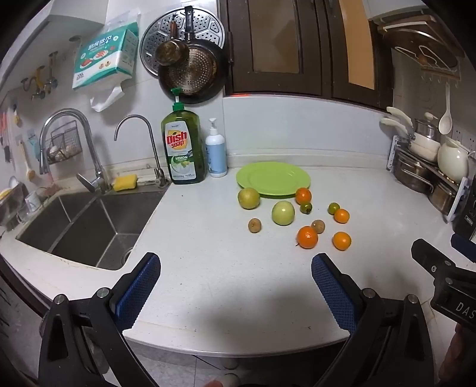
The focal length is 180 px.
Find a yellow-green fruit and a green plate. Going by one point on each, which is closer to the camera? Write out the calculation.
Yellow-green fruit: pixel (248, 196), depth ≈ 40.2 cm
Green plate: pixel (271, 178), depth ≈ 54.6 cm
Depths: 40.2 < 54.6
Closer: yellow-green fruit
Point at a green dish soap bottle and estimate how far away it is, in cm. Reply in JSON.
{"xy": [181, 126], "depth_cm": 45.3}
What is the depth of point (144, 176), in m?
0.635
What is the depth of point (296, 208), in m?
0.418
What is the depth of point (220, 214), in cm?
41.6
